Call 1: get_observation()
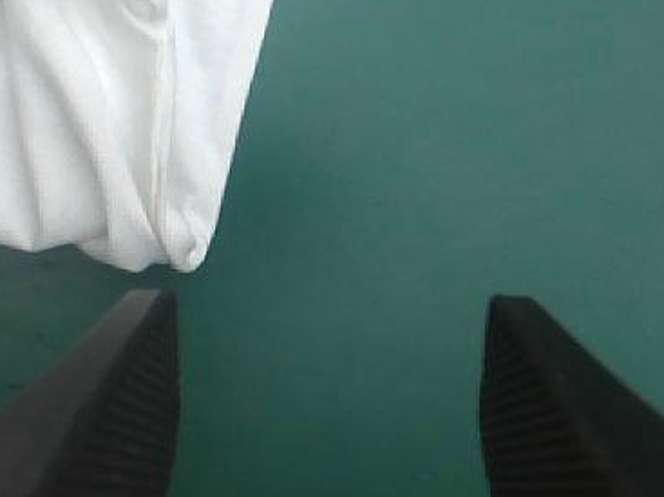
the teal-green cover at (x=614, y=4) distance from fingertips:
7.4 inches
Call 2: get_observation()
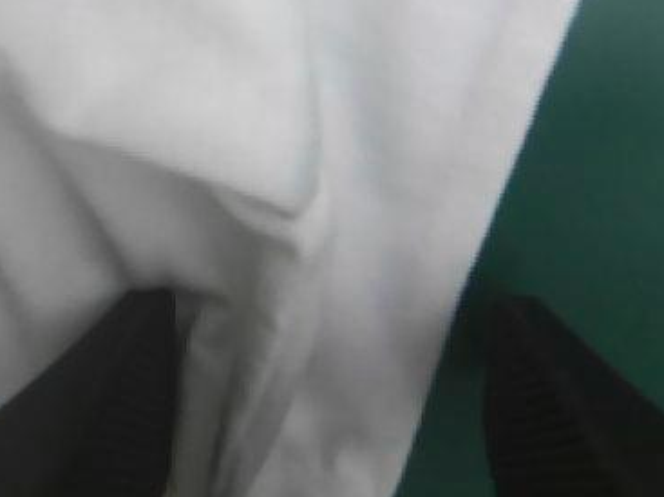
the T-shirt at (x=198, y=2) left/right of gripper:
left
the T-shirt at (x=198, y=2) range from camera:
4.1 inches
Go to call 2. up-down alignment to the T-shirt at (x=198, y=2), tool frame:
up by 2.0 inches
